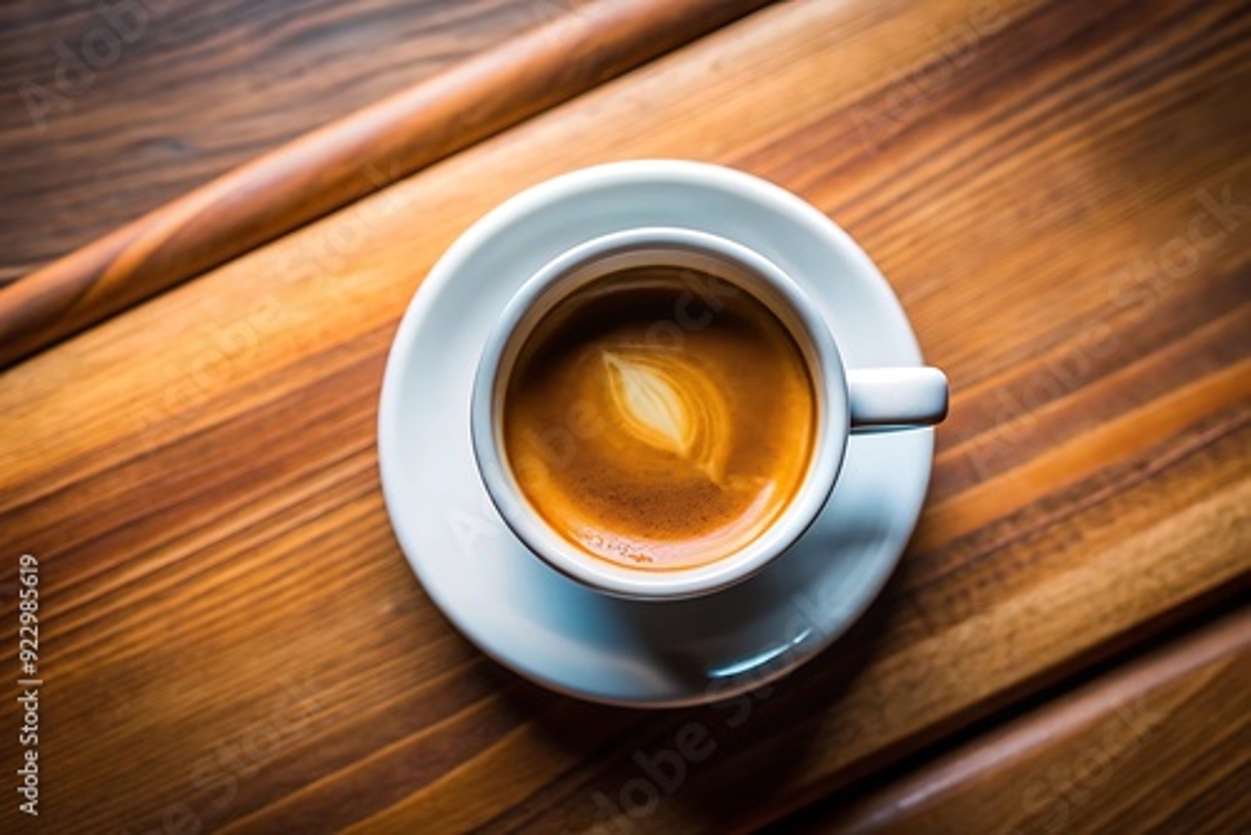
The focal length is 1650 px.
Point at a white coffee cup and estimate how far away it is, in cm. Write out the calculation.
Pixel: (811, 338)
Edge pixels: (471, 413), (947, 388)
Size in pixels = sqrt((947 - 471)^2 + (413 - 388)^2) = 477 px
True size: about 10.3 cm
Distance = focal length * true size / size in pixels = 1650 * 10.3 / 477 = 35.6 cm
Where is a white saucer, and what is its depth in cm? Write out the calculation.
Pixel: (549, 598)
Edge pixels: (529, 193), (739, 688)
Size in pixels = sqrt((739 - 529)^2 + (688 - 193)^2) = 538 px
True size: about 12.5 cm
Distance = focal length * true size / size in pixels = 1650 * 12.5 / 538 = 38.3 cm
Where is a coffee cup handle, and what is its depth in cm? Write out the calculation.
Pixel: (896, 398)
Edge pixels: (849, 401), (947, 393)
Size in pixels = sqrt((947 - 849)^2 + (401 - 393)^2) = 98 px
True size: about 2.1 cm
Distance = focal length * true size / size in pixels = 1650 * 2.1 / 98 = 35.4 cm
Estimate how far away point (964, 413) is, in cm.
41.0
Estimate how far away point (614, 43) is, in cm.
41.2
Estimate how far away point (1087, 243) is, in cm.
41.5
